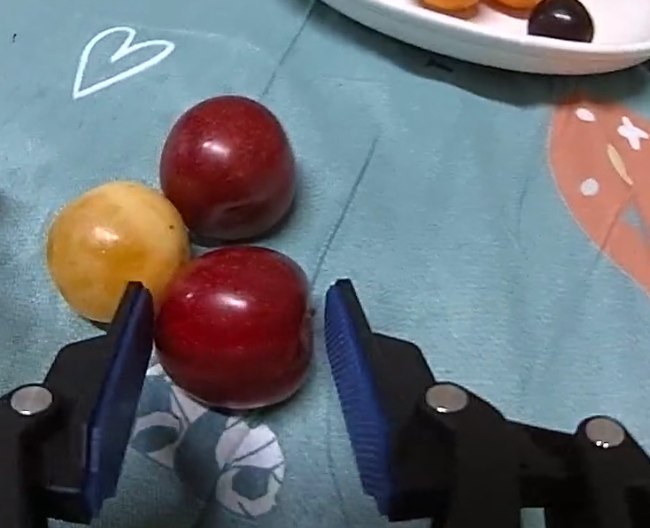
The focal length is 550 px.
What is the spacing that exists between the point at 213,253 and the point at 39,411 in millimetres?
63

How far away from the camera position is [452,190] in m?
0.177

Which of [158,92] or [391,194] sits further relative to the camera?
[158,92]

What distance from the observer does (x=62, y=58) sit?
21.0 cm

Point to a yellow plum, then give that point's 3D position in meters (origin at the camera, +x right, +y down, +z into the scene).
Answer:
(115, 247), at (-0.050, -0.003, 0.125)

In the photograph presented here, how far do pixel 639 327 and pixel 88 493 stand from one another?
15.1 centimetres

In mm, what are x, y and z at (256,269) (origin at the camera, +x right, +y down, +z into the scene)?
(-15, 1, 122)

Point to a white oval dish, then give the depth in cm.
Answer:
(645, 22), 23.5 cm

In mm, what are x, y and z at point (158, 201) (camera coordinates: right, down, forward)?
(-43, -16, 136)

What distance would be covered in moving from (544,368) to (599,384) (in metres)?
0.018

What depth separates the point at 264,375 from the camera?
0.386 feet

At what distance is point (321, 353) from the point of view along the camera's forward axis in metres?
0.142

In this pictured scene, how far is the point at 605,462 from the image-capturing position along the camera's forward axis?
2.76 inches

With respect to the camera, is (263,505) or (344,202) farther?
(344,202)

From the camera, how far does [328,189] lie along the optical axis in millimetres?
174

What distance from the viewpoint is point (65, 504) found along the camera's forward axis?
0.065 metres

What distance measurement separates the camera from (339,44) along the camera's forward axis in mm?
220

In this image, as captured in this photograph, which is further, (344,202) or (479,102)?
(479,102)

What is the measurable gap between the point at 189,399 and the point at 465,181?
0.368 feet
